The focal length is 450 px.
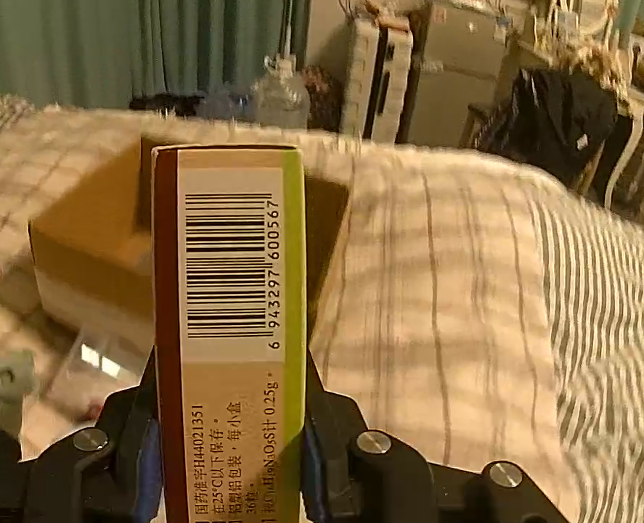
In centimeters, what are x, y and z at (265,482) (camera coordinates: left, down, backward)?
(1.0, 4.8, -8.8)

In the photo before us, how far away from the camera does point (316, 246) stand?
1.483 feet

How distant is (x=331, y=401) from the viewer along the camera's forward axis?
0.322 ft

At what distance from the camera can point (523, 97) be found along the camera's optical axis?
1.319 meters

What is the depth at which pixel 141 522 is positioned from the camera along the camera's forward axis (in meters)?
0.062

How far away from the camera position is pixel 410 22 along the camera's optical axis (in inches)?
74.89

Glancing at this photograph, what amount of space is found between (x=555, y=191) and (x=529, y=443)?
0.426m

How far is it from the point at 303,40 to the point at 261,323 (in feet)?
8.008

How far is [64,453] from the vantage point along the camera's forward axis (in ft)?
0.216

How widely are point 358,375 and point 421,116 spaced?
6.281ft

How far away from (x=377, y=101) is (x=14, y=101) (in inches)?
63.65

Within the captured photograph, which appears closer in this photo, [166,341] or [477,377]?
[166,341]

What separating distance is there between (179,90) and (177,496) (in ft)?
8.657

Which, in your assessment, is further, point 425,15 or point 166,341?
point 425,15

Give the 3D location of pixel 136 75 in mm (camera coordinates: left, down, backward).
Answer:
(1006, -1054, -2199)

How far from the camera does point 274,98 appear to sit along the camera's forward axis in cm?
175.6

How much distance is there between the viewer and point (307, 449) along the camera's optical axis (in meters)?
0.087

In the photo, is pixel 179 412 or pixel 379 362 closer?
pixel 179 412

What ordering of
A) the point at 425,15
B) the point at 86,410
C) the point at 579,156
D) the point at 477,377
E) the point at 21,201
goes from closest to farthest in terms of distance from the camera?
the point at 86,410 → the point at 477,377 → the point at 21,201 → the point at 579,156 → the point at 425,15

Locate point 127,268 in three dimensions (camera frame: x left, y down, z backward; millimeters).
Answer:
(124, 5, -269)

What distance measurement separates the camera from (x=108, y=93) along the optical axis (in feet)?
6.241

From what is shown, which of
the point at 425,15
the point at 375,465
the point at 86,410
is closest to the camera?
the point at 375,465

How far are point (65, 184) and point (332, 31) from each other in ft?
6.907
